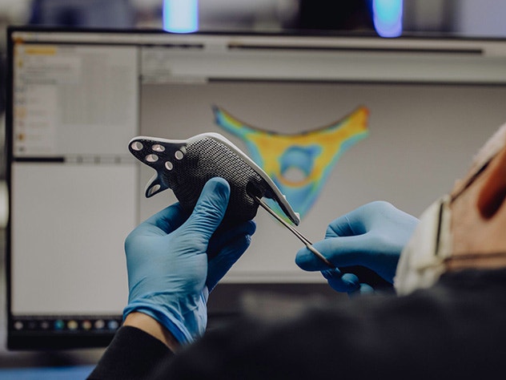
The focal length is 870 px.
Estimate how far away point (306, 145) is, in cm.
80.3
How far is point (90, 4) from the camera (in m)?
0.992
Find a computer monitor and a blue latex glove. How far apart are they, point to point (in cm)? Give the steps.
Computer monitor: at (242, 99), depth ≈ 79.7 cm
Blue latex glove: at (182, 261), depth ≈ 63.0 cm
Gap in the image plane ≈ 14.0 cm
Depth gap = 79.7 − 63.0 = 16.7 cm
Distance = √(gap in the image plane² + depth gap²) = √(14.0² + 16.7²) = 21.8 cm
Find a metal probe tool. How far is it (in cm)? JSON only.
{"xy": [355, 270], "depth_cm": 66.3}
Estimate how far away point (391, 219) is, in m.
0.672
